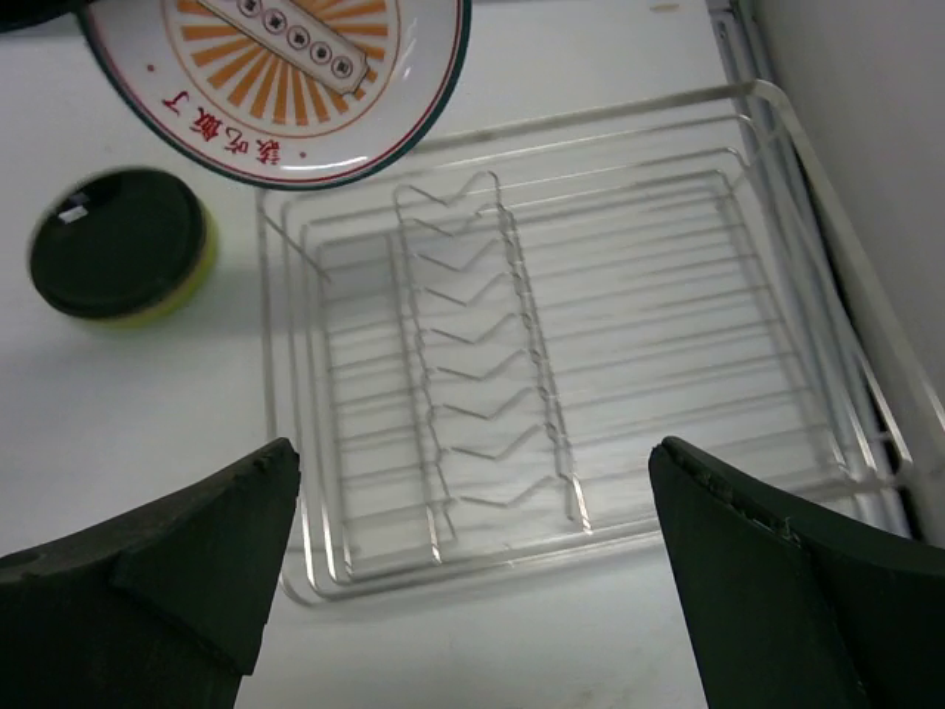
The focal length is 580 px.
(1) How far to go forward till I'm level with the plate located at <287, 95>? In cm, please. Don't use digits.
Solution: Twenty-two centimetres.
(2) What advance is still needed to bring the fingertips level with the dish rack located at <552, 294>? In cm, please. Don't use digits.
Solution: Twenty-nine centimetres.
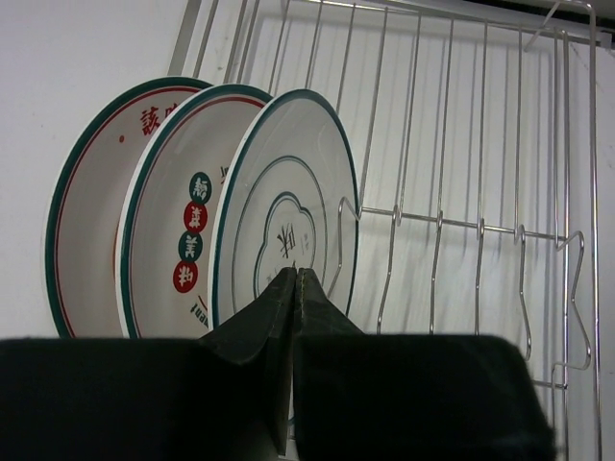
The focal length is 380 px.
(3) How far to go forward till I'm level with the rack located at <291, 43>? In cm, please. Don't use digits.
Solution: Twenty-eight centimetres.
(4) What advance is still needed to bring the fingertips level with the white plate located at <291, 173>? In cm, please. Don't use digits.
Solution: Seven centimetres.
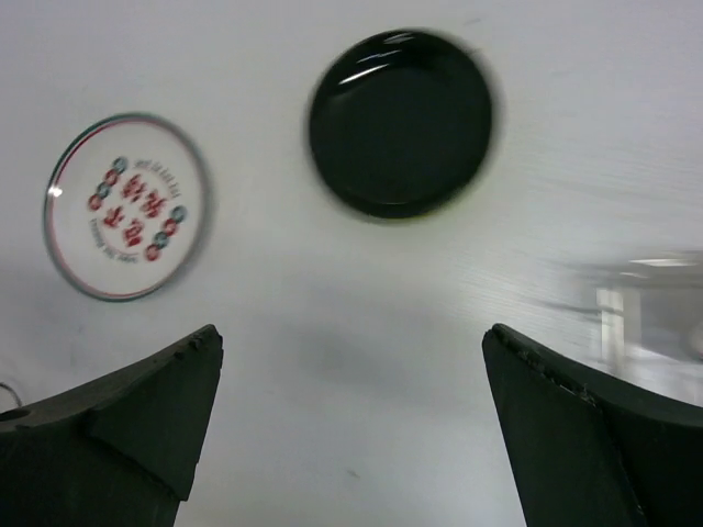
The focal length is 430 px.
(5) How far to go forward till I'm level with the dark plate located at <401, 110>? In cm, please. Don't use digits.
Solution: Twenty-four centimetres.
